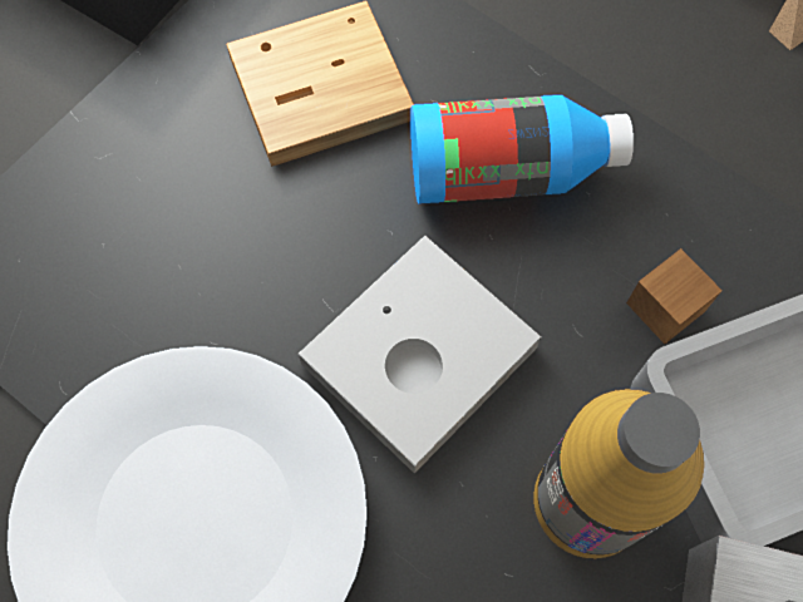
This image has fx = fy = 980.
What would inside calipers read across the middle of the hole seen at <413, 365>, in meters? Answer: 0.032
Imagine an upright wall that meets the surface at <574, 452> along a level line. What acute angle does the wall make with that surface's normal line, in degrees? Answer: 60
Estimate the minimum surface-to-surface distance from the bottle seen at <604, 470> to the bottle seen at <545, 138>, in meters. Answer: 0.146
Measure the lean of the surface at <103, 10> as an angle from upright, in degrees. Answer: 0
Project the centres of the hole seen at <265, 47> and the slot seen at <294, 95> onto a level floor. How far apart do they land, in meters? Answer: 0.041
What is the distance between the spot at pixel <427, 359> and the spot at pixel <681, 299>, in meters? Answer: 0.145
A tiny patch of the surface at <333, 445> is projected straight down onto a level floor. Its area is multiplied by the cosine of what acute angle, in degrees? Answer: 27
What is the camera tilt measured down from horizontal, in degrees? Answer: 68
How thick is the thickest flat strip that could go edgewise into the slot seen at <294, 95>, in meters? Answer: 0.007
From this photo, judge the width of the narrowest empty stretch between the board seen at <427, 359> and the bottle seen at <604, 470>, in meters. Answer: 0.048
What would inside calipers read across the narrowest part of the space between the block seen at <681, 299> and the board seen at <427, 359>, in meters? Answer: 0.060
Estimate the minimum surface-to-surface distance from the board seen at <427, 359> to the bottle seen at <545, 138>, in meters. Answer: 0.020
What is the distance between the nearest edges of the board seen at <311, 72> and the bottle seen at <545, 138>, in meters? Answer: 0.014
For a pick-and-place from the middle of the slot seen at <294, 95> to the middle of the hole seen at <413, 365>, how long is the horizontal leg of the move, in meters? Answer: 0.191
